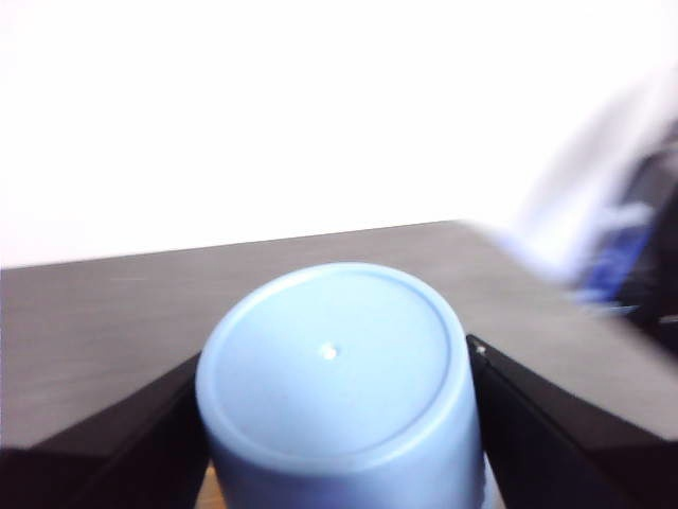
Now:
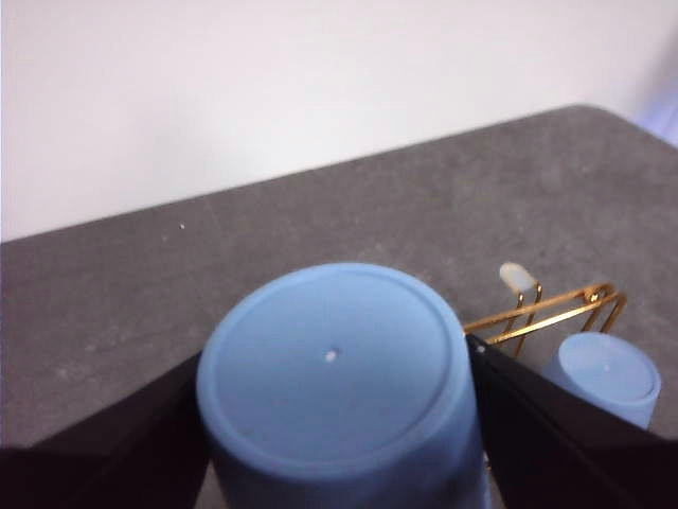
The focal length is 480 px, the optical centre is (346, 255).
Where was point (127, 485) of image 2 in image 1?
on the gripper
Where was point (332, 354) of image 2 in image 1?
moved
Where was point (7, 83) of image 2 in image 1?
out of view
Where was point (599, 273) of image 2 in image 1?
hidden
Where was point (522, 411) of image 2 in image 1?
on the gripper
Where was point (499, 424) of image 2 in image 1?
on the gripper
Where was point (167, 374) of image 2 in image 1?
on the gripper
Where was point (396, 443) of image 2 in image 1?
moved
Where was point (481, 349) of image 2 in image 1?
on the gripper
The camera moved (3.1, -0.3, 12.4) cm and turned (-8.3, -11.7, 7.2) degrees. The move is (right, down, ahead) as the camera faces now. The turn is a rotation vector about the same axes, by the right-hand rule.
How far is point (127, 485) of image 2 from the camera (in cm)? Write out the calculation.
In image 1: it moves with the camera, so can't triangulate
Depth: about 8.2 cm
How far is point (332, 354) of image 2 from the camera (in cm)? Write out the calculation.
In image 1: it moved, so can't triangulate
Depth: about 9.9 cm
